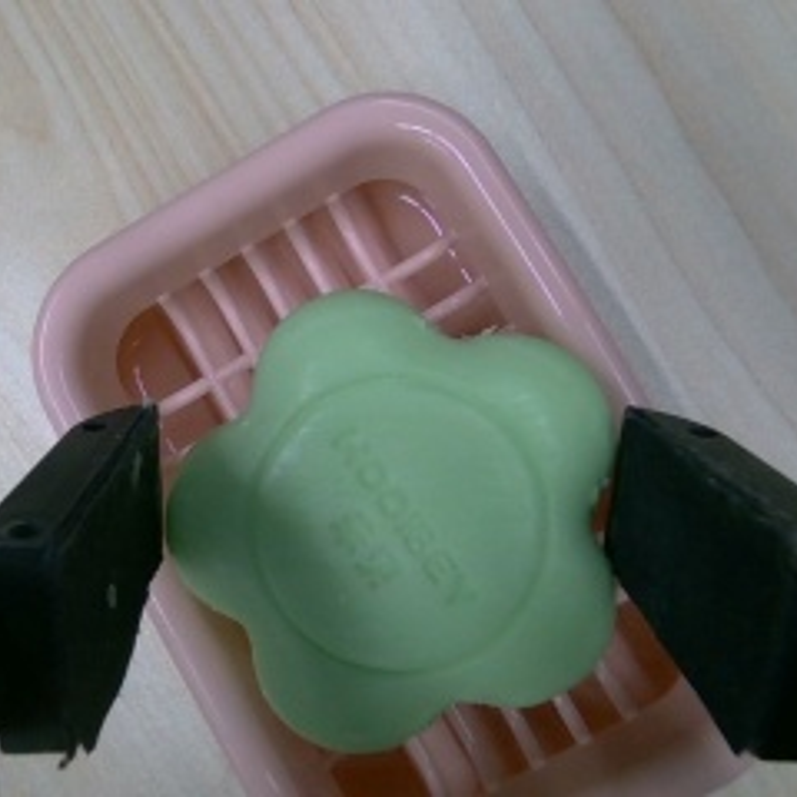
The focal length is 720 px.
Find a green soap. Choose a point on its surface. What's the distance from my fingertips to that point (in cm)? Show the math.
Where the fingertips would meet: at (371, 440), depth ≈ 11.2 cm
Green soap: at (380, 506), depth ≈ 9.5 cm
Forward = object depth - fingertip depth = 9.5 - 11.2 = -1.7 cm
Right of the fingertips ≈ 0.0 cm
Down from the fingertips ≈ 0.8 cm
Distance = √(forward² + right² + down²) = √((-1.7)² + 0.0² + 0.8²) = 1.9 cm
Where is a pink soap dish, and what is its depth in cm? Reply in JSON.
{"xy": [370, 204], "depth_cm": 13.2}
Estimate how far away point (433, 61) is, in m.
0.15
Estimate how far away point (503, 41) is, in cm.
14.7
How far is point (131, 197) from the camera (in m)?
0.15
